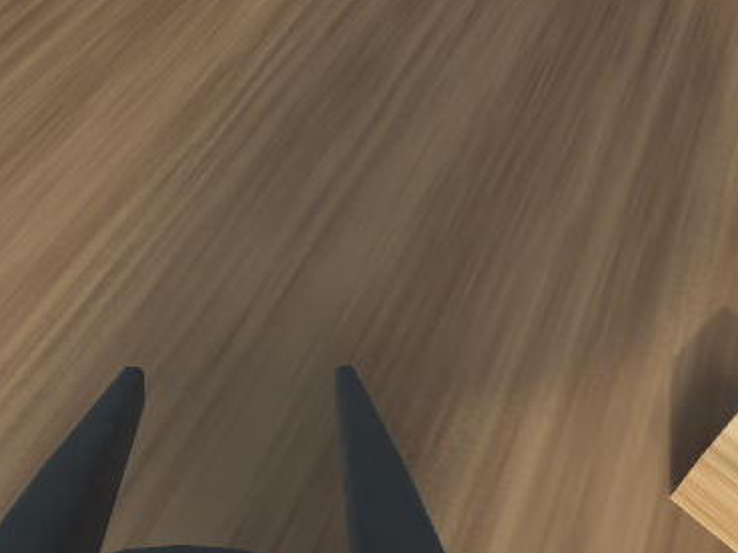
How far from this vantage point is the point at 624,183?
259mm

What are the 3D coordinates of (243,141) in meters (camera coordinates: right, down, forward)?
(-0.045, -0.049, 0.274)

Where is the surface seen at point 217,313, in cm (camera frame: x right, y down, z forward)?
(-4.6, 1.1, 23.3)

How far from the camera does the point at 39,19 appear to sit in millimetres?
321

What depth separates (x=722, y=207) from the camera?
0.829 feet

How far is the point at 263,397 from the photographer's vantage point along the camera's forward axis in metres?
0.22

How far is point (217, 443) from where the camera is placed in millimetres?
210

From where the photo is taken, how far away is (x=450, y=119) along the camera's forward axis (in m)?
0.28

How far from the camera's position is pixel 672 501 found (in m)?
0.20

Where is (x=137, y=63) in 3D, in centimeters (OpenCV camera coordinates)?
(-9.4, -8.6, 30.1)

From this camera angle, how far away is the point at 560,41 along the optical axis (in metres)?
0.30

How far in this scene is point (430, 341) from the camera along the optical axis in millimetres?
227
